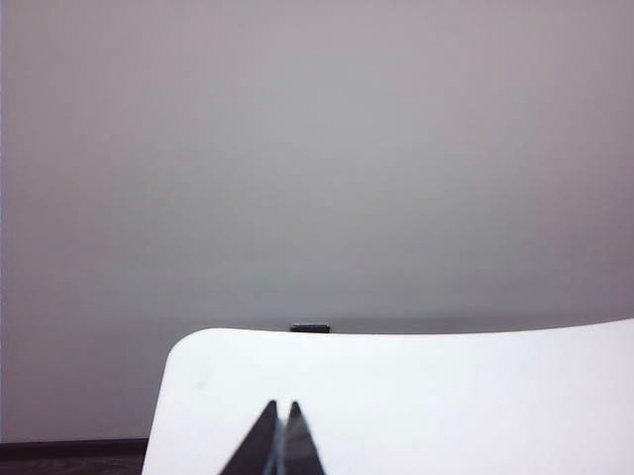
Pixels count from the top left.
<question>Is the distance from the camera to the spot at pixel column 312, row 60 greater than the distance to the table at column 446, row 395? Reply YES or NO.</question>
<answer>YES</answer>
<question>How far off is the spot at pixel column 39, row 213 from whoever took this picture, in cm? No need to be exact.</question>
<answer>79 cm</answer>
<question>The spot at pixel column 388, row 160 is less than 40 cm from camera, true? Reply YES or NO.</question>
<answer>NO</answer>
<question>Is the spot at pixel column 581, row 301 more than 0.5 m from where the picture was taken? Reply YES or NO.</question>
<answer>YES</answer>
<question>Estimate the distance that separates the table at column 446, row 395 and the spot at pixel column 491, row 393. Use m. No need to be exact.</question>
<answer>0.05 m</answer>
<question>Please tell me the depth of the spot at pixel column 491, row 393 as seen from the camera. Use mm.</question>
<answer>481 mm</answer>
